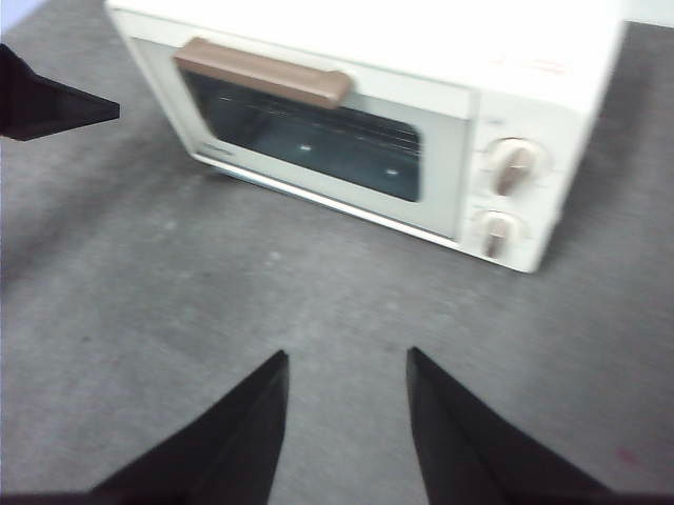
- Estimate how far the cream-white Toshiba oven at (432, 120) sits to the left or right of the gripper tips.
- Right 57 millimetres
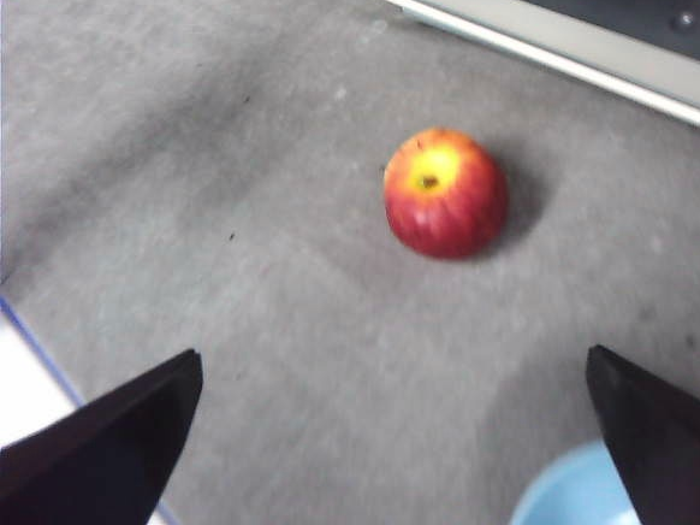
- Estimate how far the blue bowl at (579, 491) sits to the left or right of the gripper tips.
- Right 85 millimetres
